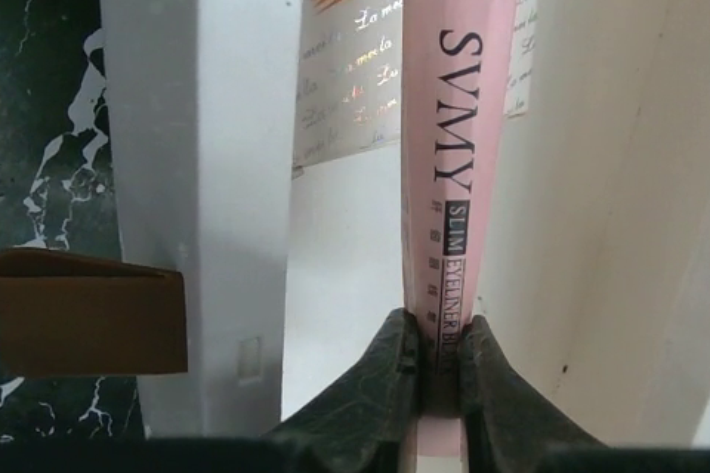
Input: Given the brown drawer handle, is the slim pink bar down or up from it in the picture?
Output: up
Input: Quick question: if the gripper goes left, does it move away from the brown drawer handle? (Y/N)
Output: N
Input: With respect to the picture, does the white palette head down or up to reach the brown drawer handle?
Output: down
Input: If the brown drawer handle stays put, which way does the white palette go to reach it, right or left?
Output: left
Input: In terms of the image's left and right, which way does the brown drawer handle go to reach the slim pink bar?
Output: right
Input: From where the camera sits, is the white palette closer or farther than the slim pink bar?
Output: farther
